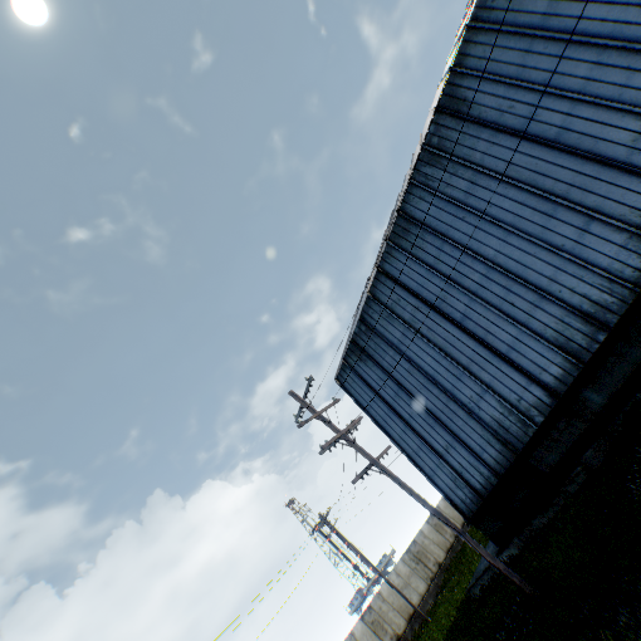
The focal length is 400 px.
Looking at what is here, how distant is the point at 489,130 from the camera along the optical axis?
47.3 ft

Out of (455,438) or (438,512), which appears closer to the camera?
(438,512)

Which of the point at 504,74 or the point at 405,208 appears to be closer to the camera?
the point at 504,74

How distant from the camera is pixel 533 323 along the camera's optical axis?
14055 mm

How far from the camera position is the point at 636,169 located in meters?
11.2

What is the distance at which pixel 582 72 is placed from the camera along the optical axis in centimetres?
1198

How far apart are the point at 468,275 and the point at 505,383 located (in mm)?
4430

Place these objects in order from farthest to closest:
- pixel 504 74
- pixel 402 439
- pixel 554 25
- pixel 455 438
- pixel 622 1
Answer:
pixel 402 439 > pixel 455 438 > pixel 504 74 > pixel 554 25 > pixel 622 1

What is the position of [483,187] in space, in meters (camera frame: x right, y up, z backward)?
(6.22, 4.99, -14.89)

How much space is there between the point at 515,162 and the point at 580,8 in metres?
4.52

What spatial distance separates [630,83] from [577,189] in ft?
9.84

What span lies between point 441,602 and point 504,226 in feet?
79.8

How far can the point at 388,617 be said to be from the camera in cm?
2930

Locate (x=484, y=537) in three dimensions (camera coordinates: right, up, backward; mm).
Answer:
(10969, -14313, -26196)

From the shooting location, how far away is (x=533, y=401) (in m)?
14.4

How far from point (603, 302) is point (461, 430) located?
758cm

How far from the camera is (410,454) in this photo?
19390 mm

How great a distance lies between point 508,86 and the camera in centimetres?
1373

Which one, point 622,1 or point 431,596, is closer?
point 622,1

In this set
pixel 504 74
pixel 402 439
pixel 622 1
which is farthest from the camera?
pixel 402 439

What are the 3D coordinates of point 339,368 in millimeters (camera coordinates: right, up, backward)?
(1235, -2746, -22735)

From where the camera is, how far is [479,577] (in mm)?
17097

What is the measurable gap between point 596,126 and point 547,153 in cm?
149
